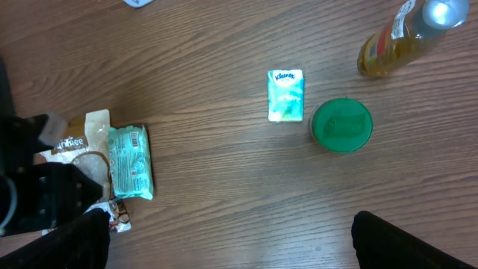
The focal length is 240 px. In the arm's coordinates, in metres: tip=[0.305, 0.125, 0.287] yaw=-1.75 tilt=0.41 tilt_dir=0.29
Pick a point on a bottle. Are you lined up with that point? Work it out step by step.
Bottle: at (412, 33)
Spot straight below the gripper: (274, 143)
Gap right in the picture ≈ 0.128 m
Gap up in the picture ≈ 0.117 m
Picture right, in the arm's axes = (cos(yaw), sin(yaw)) = (cos(-1.75), sin(-1.75)) = (-0.178, -0.984)
Picture up, in the arm's axes = (-sin(yaw), cos(yaw)) = (0.984, -0.178)
Move = gap right × picture right + gap up × picture up = 0.128 × (-0.178, -0.984) + 0.117 × (0.984, -0.178) = (0.092, -0.147) m
Goal = tip + move = (0.305, 0.125) + (0.092, -0.147) = (0.397, -0.022) m
Length of the move = √(0.092² + (-0.147)²) = 0.173 m
Lined up (within 0.02 m)? 0.173 ≥ 0.02, so no
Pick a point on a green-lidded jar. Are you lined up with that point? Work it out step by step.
Green-lidded jar: at (340, 122)
Spot straight below the gripper: (274, 143)
Gap right in the picture ≈ 0.081 m
Gap up in the picture ≈ 0.035 m
Picture right, in the arm's axes = (cos(yaw), sin(yaw)) = (cos(-1.75), sin(-1.75)) = (-0.178, -0.984)
Picture up, in the arm's axes = (-sin(yaw), cos(yaw)) = (0.984, -0.178)
Move = gap right × picture right + gap up × picture up = 0.081 × (-0.178, -0.984) + 0.035 × (0.984, -0.178) = (0.020, -0.086) m
Goal = tip + move = (0.305, 0.125) + (0.020, -0.086) = (0.325, 0.039) m
Length of the move = √(0.020² + (-0.086)²) = 0.088 m
Lined up (within 0.02 m)? 0.088 ≥ 0.02, so no
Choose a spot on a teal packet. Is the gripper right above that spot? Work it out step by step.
Teal packet: at (130, 156)
Spot straight below the gripper: (274, 143)
Gap right in the picture ≈ -0.246 m
Gap up in the picture ≈ -0.028 m
Picture right, in the arm's axes = (cos(yaw), sin(yaw)) = (cos(-1.75), sin(-1.75)) = (-0.178, -0.984)
Picture up, in the arm's axes = (-sin(yaw), cos(yaw)) = (0.984, -0.178)
Move = gap right × picture right + gap up × picture up = -0.246 × (-0.178, -0.984) + (-0.028) × (0.984, -0.178) = (0.016, 0.247) m
Goal = tip + move = (0.305, 0.125) + (0.016, 0.247) = (0.321, 0.372) m
Length of the move = √(0.016² + 0.247²) = 0.248 m
Lined up (within 0.02 m)? 0.248 ≥ 0.02, so no
